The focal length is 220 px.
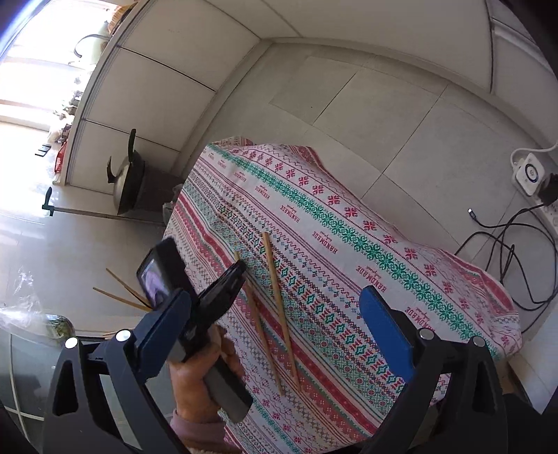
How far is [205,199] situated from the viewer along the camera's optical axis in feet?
1.475

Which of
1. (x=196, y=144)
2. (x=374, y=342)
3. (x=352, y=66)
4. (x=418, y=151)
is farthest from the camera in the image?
(x=196, y=144)

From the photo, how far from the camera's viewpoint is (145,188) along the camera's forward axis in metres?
0.873

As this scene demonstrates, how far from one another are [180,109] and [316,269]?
111.7 cm

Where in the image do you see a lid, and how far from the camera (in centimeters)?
(129,181), 78.1 centimeters

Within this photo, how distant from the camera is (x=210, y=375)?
18.7cm

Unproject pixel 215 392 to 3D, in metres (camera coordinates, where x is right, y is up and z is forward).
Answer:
(-0.067, -0.180, 0.184)

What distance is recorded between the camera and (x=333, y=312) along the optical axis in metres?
0.233

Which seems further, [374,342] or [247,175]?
[247,175]

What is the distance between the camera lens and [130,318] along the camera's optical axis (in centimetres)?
54.3

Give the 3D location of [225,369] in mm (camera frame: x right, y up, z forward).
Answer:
(-54, -150, 195)

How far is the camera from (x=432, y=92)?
14.65 inches

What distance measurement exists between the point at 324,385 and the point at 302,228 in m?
0.211

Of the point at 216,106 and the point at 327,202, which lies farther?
the point at 216,106

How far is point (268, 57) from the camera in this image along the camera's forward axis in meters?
0.886

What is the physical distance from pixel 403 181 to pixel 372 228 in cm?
30.6

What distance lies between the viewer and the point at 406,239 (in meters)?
0.211
